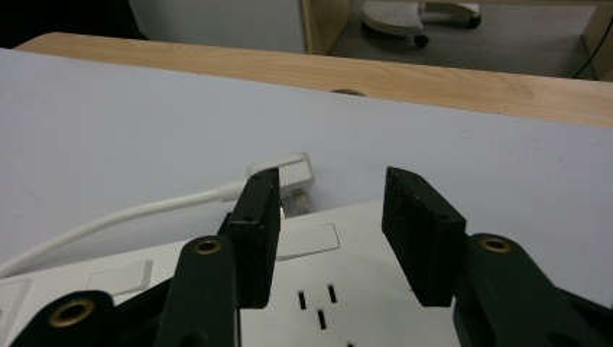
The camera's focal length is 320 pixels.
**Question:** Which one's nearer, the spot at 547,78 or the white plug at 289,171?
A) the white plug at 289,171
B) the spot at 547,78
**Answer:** A) the white plug at 289,171

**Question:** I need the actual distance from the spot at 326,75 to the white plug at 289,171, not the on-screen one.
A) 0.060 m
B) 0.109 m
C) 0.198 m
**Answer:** C) 0.198 m

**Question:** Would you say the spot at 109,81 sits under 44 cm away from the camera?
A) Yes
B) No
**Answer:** A) Yes

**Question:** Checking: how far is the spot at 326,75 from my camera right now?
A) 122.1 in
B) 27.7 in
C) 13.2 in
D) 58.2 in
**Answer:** C) 13.2 in

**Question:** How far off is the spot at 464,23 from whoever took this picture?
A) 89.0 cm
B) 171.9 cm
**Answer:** B) 171.9 cm

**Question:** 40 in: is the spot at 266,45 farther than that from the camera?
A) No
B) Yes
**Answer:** B) Yes

